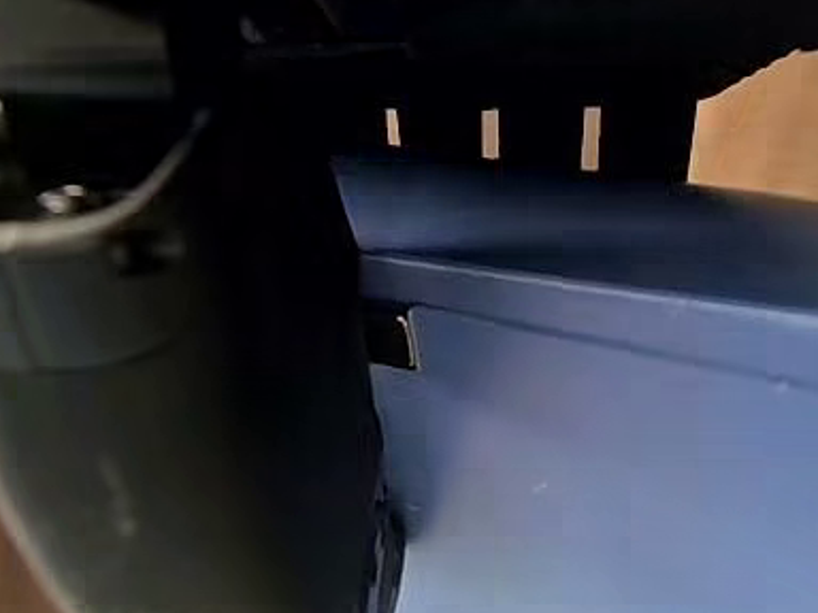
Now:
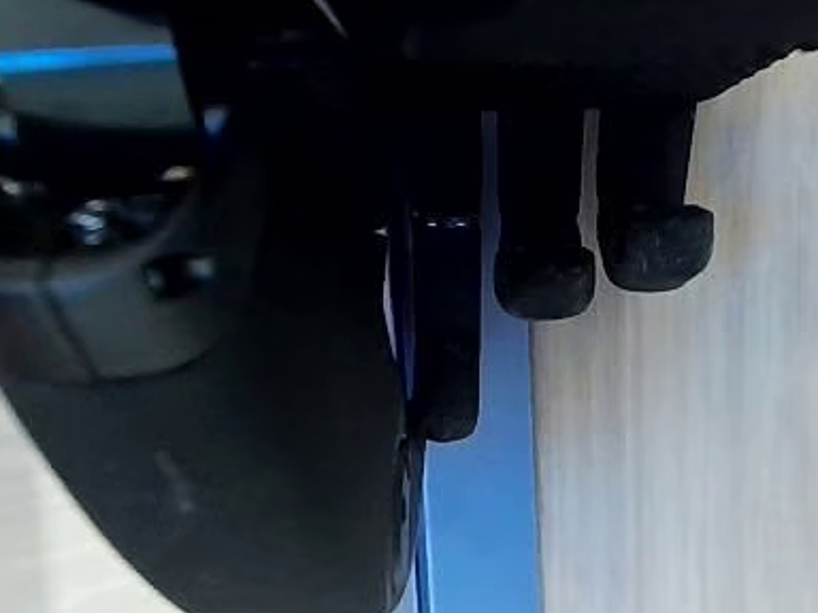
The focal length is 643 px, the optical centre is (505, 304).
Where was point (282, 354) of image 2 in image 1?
on the gripper
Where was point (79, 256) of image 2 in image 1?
on the gripper
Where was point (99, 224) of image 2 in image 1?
on the gripper
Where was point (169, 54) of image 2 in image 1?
on the gripper
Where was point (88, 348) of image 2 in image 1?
on the gripper
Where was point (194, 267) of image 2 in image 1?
on the gripper
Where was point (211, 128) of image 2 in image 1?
on the gripper
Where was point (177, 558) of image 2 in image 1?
on the gripper
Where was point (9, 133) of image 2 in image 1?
on the gripper
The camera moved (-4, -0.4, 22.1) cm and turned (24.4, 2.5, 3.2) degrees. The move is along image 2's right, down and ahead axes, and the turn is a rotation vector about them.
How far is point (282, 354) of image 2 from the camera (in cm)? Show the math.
Same point in image 1: it moves with the camera, so can't triangulate
Depth by eye ≈ 5.7 cm
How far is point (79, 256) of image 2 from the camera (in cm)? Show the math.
Same point in image 1: it moves with the camera, so can't triangulate
Depth by eye ≈ 4.4 cm
